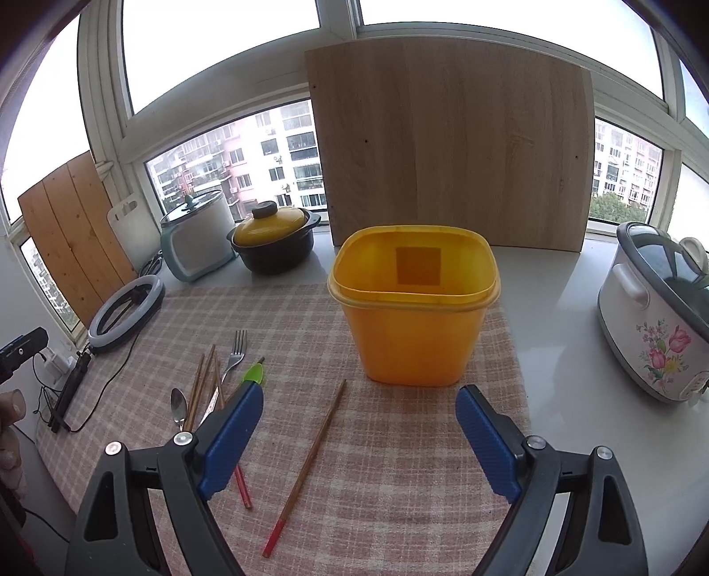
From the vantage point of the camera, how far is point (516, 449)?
0.216 ft

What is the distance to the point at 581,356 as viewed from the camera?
0.905 feet

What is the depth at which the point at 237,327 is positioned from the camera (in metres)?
0.408

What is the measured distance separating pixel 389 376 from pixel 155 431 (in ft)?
1.094

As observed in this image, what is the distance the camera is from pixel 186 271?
0.508 metres

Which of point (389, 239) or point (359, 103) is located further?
point (359, 103)

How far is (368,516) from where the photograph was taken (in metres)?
0.196

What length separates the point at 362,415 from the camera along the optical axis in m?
0.279

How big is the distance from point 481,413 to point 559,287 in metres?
0.432

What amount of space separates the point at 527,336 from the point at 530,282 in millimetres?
134

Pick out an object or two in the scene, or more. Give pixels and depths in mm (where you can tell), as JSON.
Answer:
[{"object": "fork", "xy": [232, 356], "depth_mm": 363}, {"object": "container", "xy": [414, 305], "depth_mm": 194}, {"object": "flowered cooker", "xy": [656, 314]}]

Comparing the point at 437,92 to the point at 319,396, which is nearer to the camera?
the point at 319,396

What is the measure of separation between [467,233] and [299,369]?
0.837 ft

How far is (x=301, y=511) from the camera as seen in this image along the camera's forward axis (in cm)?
20.4

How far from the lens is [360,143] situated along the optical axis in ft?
1.394

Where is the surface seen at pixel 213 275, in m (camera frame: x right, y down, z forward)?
(-0.322, -0.073, 0.548)

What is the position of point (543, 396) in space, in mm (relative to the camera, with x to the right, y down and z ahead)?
(216, 103, 251)

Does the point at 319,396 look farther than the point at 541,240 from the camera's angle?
No
